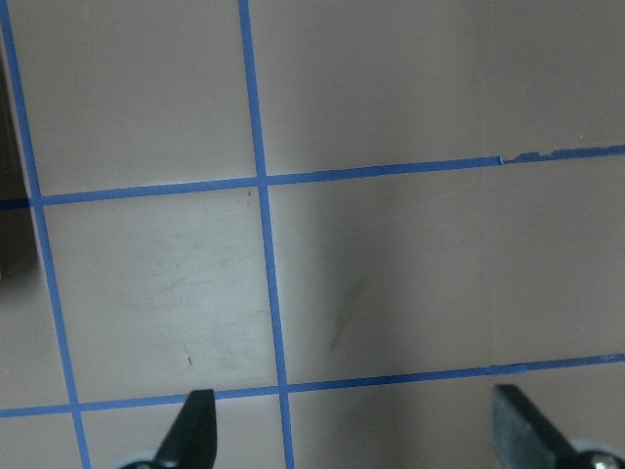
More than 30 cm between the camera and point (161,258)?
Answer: Yes
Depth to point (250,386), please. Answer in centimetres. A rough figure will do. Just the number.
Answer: 52
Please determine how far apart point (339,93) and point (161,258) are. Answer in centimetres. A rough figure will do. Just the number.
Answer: 26
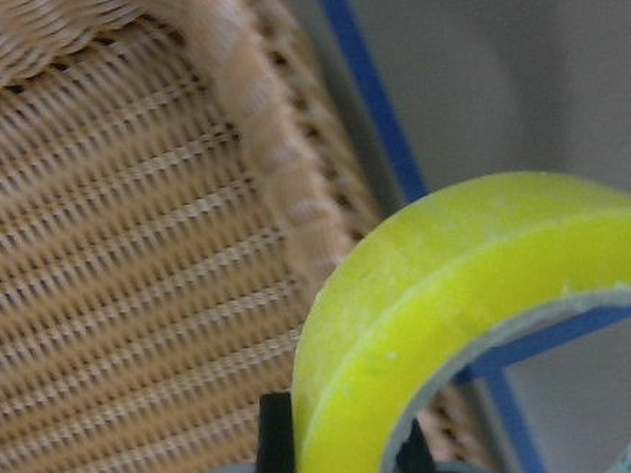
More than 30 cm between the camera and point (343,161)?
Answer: No
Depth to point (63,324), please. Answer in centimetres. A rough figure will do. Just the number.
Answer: 28
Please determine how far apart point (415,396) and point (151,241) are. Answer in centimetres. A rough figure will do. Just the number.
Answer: 18
